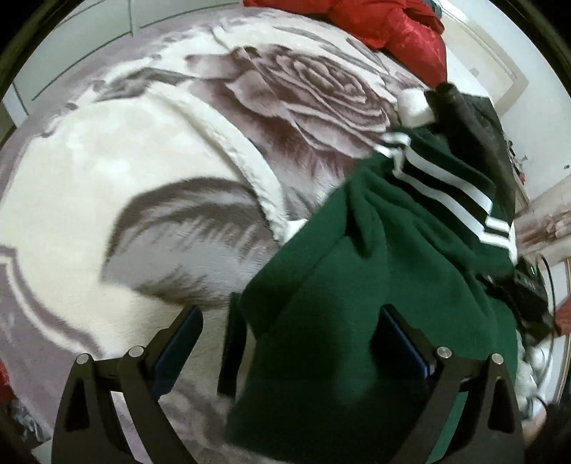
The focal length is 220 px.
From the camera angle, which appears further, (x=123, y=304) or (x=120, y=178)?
(x=120, y=178)

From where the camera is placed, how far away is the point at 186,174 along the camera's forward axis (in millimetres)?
192

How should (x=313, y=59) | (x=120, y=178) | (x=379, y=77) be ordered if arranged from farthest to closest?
(x=379, y=77) → (x=313, y=59) → (x=120, y=178)

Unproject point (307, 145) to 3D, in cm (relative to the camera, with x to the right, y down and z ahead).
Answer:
(2.4, -11.1, 23.5)

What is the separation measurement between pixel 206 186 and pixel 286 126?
119 mm

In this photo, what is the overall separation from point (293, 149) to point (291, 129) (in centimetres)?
2.9

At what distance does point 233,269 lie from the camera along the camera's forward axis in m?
0.181

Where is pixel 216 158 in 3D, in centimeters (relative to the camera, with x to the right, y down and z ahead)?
(-7.1, -8.6, 20.6)

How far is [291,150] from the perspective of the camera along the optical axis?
228mm

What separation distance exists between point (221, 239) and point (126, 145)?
16.7cm

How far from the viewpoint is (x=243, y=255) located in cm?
18.7

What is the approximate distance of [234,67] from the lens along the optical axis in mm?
267

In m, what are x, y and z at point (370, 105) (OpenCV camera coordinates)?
(0.162, -0.264, 0.345)

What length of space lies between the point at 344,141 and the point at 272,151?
0.378ft

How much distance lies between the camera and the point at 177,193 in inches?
7.27

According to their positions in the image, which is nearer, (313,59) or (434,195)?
(434,195)

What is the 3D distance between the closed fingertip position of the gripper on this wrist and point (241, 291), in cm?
6.0

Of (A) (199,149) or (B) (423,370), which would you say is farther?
(A) (199,149)

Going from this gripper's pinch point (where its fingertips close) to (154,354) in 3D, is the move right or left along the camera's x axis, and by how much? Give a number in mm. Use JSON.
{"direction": "left", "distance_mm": 50}

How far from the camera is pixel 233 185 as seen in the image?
0.203 metres

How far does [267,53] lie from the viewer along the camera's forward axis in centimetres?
32.6

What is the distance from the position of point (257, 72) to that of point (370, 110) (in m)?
0.215

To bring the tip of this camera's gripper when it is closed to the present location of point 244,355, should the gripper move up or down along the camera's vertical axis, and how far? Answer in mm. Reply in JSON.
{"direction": "down", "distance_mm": 56}

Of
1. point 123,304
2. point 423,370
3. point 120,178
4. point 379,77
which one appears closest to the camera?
point 423,370

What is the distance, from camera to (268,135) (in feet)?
0.753

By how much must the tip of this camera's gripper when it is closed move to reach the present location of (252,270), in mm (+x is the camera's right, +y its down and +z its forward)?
(-28, -12, 55)

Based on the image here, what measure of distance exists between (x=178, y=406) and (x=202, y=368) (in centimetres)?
4.6
